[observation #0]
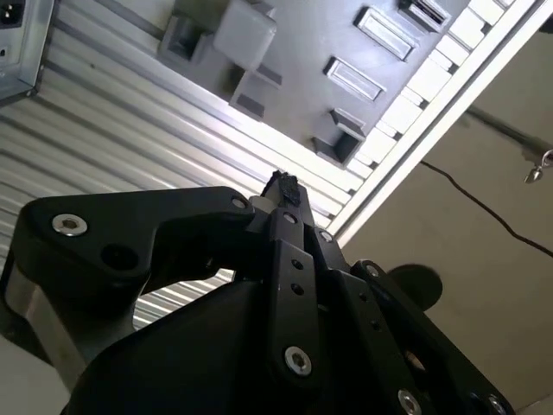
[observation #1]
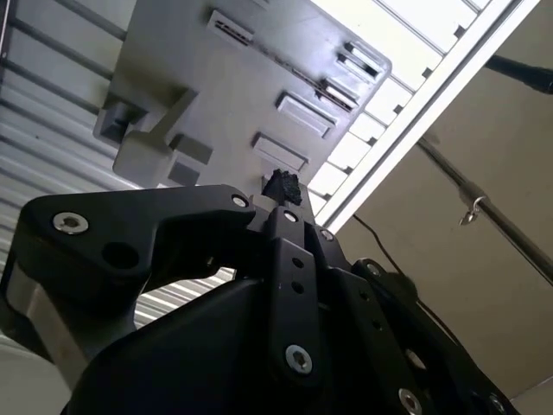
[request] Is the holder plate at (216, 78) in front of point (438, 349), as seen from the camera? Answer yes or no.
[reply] no
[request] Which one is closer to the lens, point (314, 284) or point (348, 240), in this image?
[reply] Closer: point (314, 284)
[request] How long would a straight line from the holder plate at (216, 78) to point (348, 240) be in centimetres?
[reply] About 123.2cm apart.
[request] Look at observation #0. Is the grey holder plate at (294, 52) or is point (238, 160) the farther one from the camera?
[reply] I'd go with point (238, 160).
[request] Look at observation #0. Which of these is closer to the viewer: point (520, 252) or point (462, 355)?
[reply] Point (462, 355) sits closer.
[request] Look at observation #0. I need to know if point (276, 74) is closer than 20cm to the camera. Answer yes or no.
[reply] no
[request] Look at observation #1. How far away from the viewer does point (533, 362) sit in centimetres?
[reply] Close to 203.2cm.
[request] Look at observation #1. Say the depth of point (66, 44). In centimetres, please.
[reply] Roughly 30.3cm.
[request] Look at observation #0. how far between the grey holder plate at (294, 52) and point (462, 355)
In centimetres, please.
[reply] It's about 28.7cm.
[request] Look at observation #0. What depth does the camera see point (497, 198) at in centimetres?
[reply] About 134.8cm from the camera.
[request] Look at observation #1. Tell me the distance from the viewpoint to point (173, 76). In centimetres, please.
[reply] It's about 31.4cm away.
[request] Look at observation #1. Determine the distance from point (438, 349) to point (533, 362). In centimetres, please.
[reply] Somewhere around 261.9cm.
